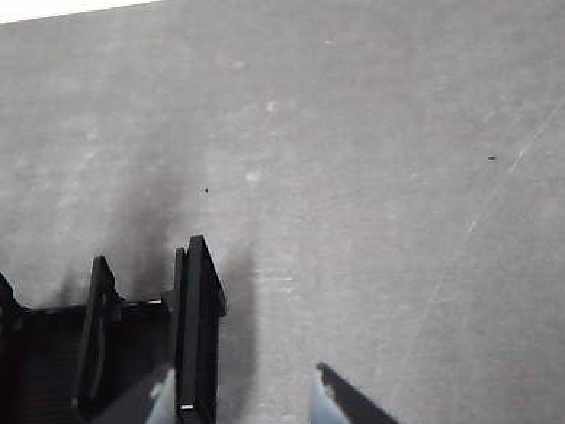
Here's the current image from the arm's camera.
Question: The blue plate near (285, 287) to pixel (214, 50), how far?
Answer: This photo doesn't show any blue plate.

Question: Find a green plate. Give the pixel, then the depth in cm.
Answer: I don't see the green plate anywhere in the frame.

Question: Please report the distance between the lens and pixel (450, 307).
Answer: The camera is 44.1 cm from pixel (450, 307).

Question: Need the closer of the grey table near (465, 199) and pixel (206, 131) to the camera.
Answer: The nearer one is the grey table near (465, 199).

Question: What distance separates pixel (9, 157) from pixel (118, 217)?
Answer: Straight line: 14.2 cm.

